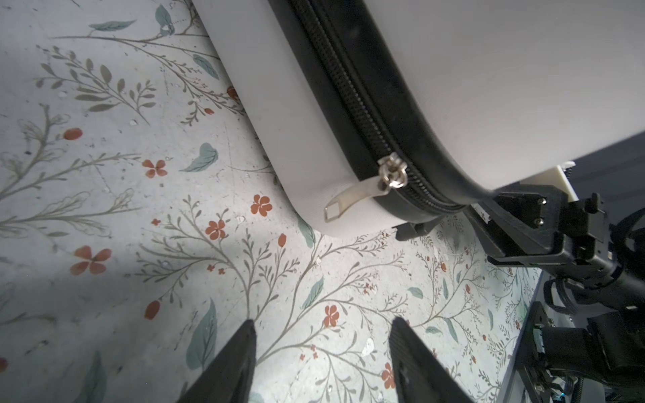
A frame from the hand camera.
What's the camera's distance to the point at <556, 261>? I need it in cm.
about 20.6 cm
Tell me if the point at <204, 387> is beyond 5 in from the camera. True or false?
false
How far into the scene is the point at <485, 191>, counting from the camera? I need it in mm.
about 91 mm
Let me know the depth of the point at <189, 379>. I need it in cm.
about 11.6 cm
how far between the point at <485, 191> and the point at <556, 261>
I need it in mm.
about 195 mm
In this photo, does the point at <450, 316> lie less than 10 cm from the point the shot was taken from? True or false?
false
